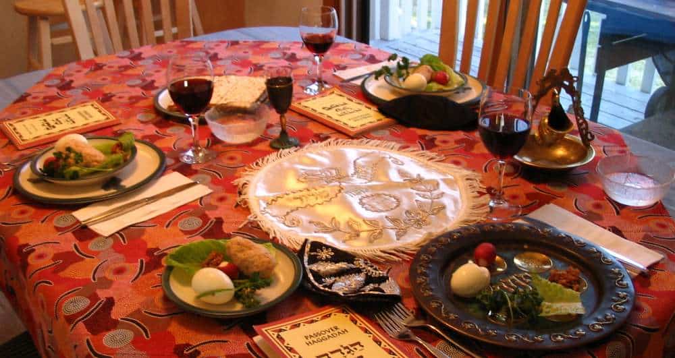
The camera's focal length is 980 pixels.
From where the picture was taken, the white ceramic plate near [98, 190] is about 161.0 centimetres away.
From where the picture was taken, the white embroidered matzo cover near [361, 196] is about 160.1 centimetres away.
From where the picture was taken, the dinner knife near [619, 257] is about 141.3 centimetres away.
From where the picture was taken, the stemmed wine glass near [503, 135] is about 149.9 centimetres away.
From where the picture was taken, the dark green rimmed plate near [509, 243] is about 142.4 centimetres away.
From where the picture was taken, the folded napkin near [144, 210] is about 156.6 centimetres away.
